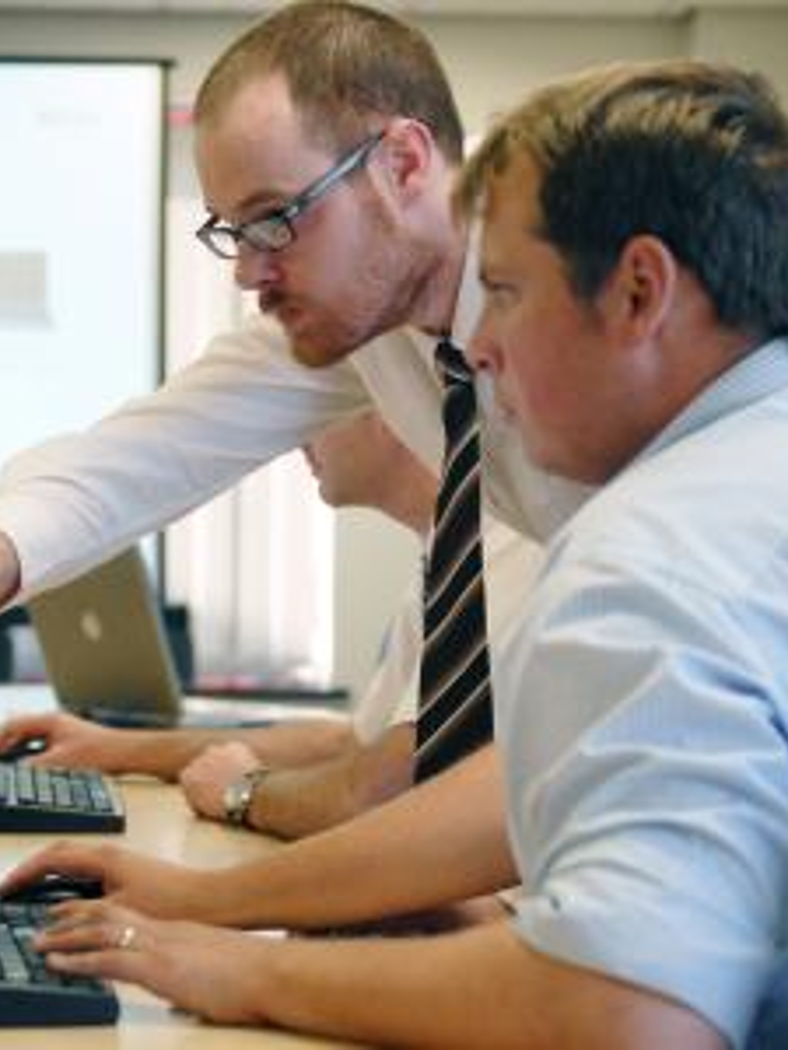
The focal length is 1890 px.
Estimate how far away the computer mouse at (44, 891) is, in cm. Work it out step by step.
Edges: (0, 893), (104, 892)
True size ≈ 8.1 cm
Apparent size = √((104 - 0)² + (893 - 892)²) = 104 px
Depth = focal length × true size / apparent size = 1890 × 8.1 / 104 = 147.2 cm
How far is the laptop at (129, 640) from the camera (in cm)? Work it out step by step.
Edges: (129, 548), (208, 722)
True size ≈ 28.7 cm
Apparent size = √((208 - 129)² + (722 - 548)²) = 191 px
Depth = focal length × true size / apparent size = 1890 × 28.7 / 191 = 284.0 cm
